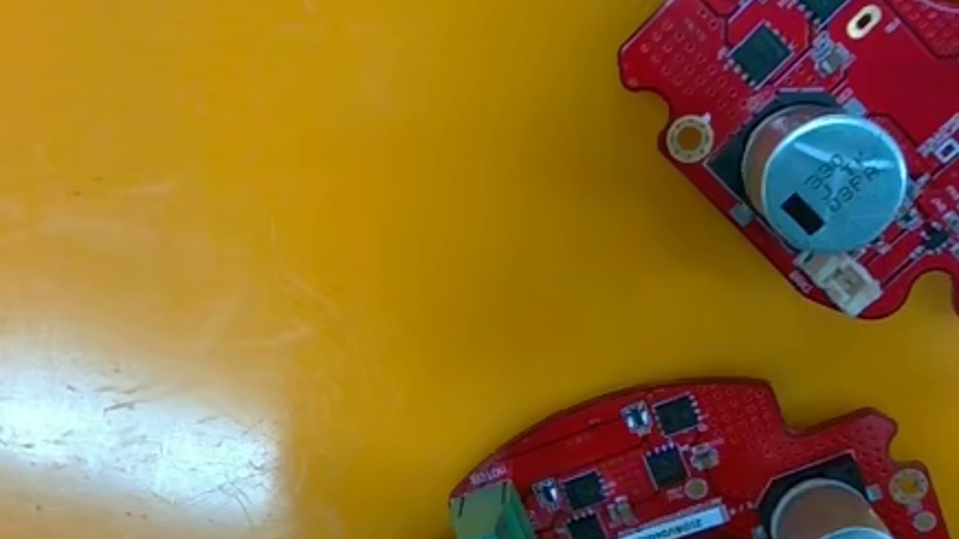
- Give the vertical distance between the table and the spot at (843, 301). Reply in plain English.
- It's 1.8 cm up.
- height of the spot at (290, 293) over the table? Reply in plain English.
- It's 0.0 cm up.
